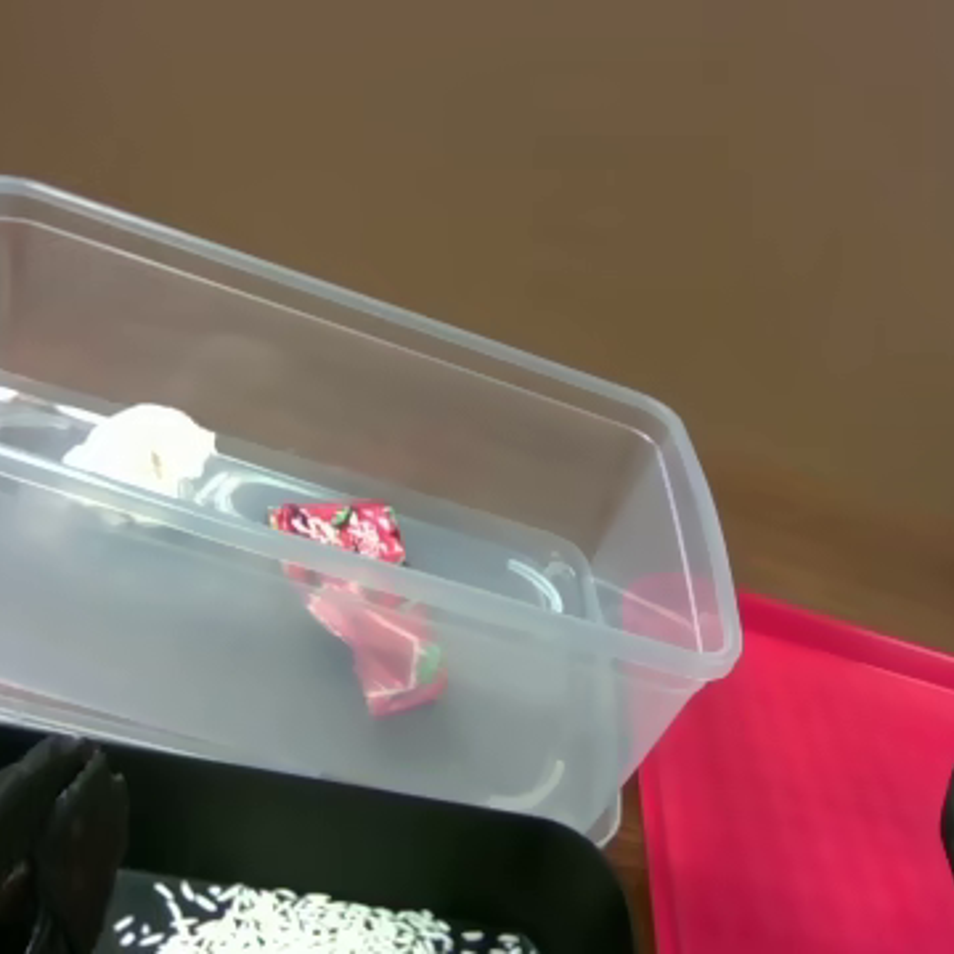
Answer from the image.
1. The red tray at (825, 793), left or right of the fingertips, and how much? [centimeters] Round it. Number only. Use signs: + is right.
13
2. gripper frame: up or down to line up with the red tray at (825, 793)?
down
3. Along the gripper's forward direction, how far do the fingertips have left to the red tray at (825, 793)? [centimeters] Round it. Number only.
20
